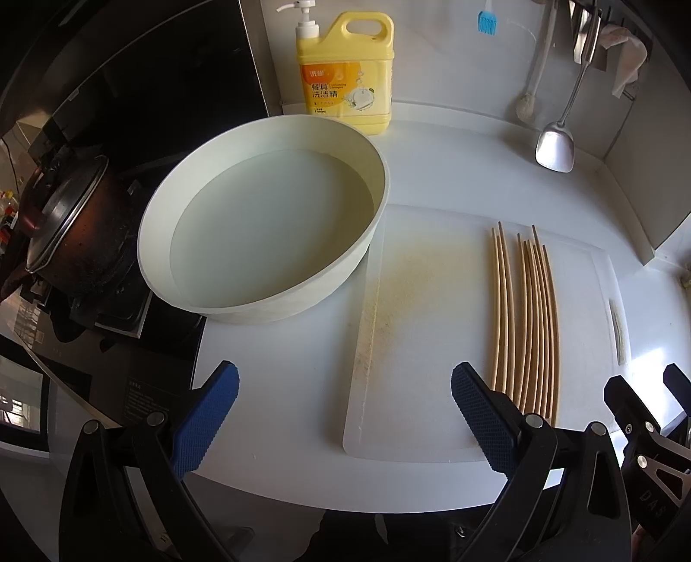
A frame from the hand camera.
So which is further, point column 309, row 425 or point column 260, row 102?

point column 260, row 102

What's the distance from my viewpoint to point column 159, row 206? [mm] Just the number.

265

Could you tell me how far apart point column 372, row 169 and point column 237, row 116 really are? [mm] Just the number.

284

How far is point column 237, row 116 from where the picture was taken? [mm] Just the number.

359

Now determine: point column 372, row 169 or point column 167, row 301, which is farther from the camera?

point column 372, row 169

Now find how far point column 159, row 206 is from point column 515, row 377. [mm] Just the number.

448

